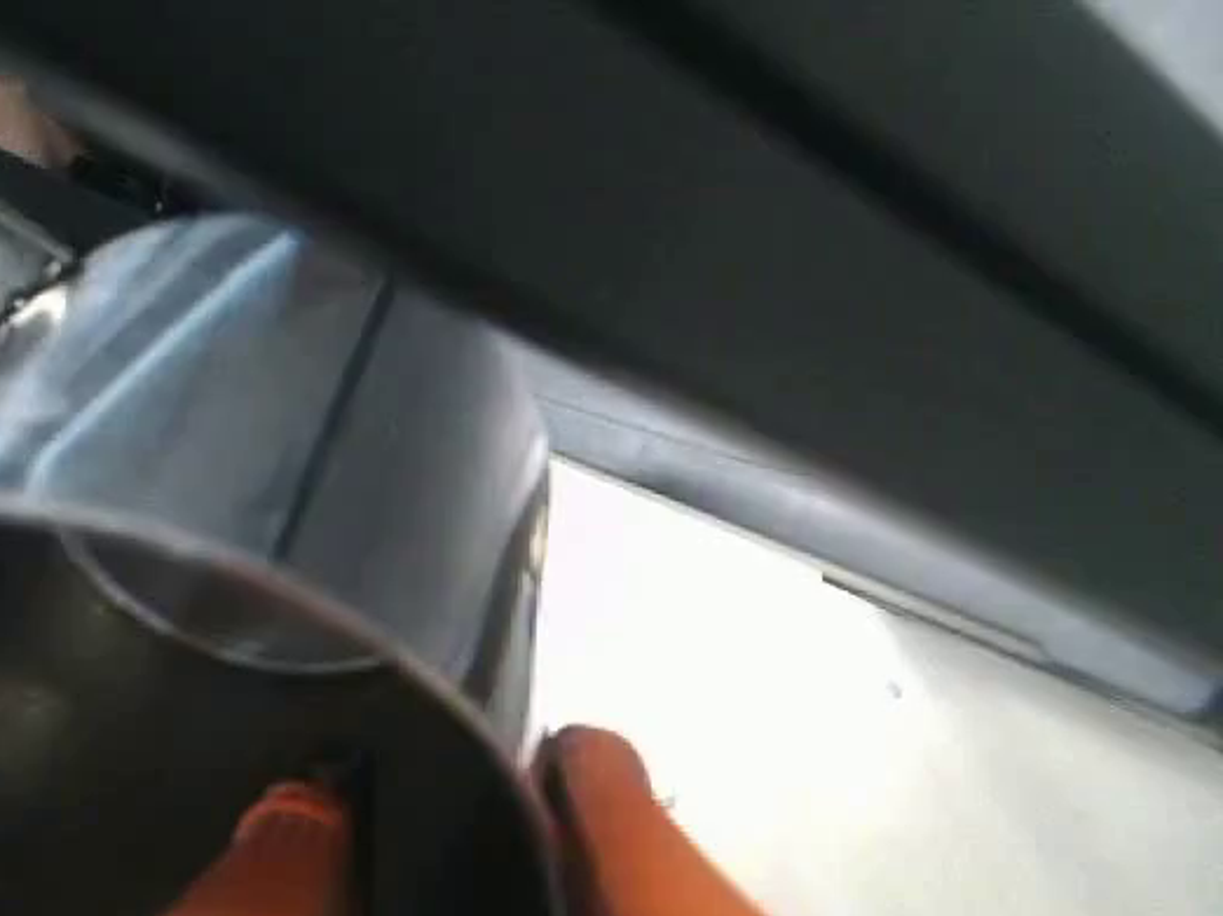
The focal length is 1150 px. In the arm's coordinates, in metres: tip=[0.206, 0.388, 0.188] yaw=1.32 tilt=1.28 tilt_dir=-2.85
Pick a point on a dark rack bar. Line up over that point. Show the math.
Dark rack bar: pixel (781, 305)
Where the gripper would land: right of the image
Error right in the image ~ 0.077 m (as if seen from straight overhead; perspective puts the point's pixel left of the landing spot)
Error up in the image ~ -0.007 m
Image right, in the arm's axes = (cos(yaw), sin(yaw)) = (cos(1.32), sin(1.32)) = (0.248, 0.969)
Image up, in the arm's axes = (-sin(yaw), cos(yaw)) = (-0.969, 0.248)
Move = error right * image right + error up * image up = 0.077 * (0.248, 0.969) + (-0.007) * (-0.969, 0.248) = (0.026, 0.073) m
Target = tip + move = (0.206, 0.388) + (0.026, 0.073) = (0.232, 0.461) m
Length of the move = sqrt(0.026**2 + 0.073**2) = 0.077 m
Lined up to begin with (within 0.02 m)? 0.077 >= 0.02, so no
